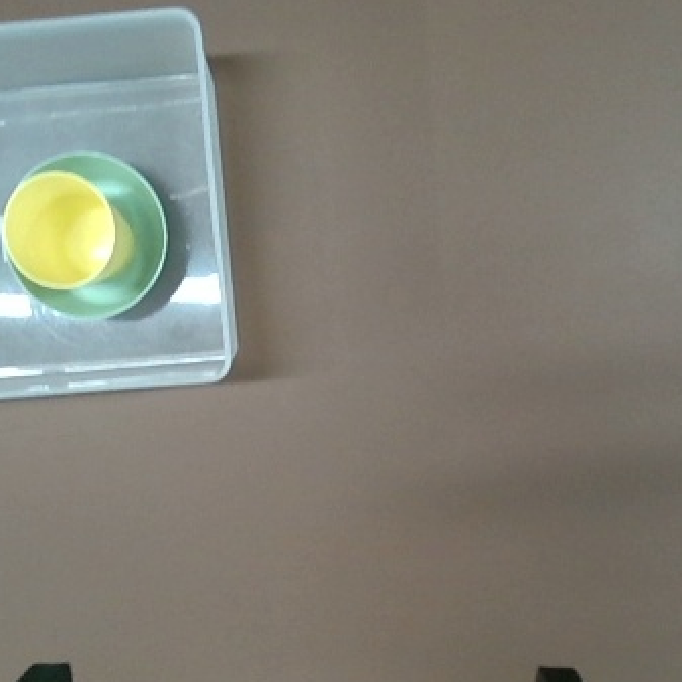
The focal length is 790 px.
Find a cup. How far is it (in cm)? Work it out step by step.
Location: (67, 237)
Edge pixels: (17, 187), (108, 278)
Size in the image = sqrt((108 - 17)^2 + (278 - 187)^2) = 129 px
Physical size ≈ 8.6 cm
Depth = focal length * physical size / size in the image = 790 * 8.6 / 129 = 52.7 cm
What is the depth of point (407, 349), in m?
0.62
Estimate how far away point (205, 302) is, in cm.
61.9
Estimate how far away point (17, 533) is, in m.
0.64
